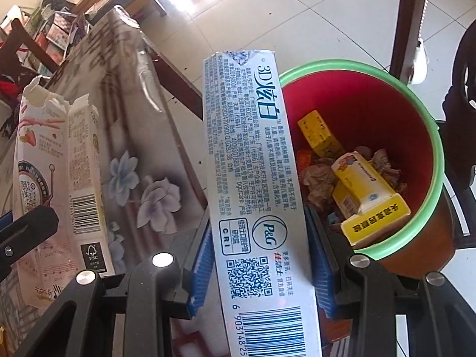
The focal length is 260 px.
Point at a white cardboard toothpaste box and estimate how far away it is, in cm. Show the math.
Position in the image: (253, 191)
Endpoints: (211, 222), (302, 209)
Apparent span = sqrt((302 - 211)**2 + (222 - 209)**2) = 92 px
Actual span ~ 3.5 cm
Distance from the camera = focal length * actual span / apparent span = 260 * 3.5 / 92 = 9.9 cm
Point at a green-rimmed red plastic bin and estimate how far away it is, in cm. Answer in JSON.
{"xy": [364, 105], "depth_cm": 36.0}
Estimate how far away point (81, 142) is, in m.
0.154
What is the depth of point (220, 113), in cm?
11.0
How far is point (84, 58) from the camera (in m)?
0.460
